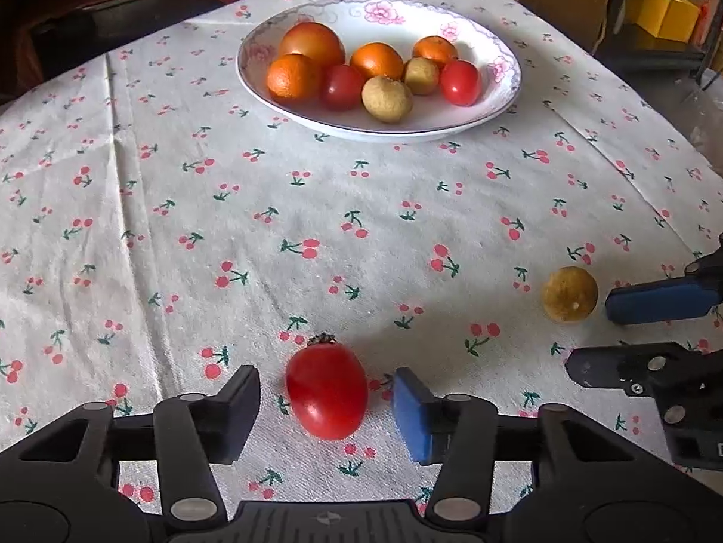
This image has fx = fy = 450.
**For my depth test, please say which of the cherry tomato and the plate is the farther object.**
the plate

**Distance of the cloth-covered counter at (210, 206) from the lens? I need it in inches.**
roughly 8.9 inches

**Does the cherry tomato surpass 0.6 inches in width?**
yep

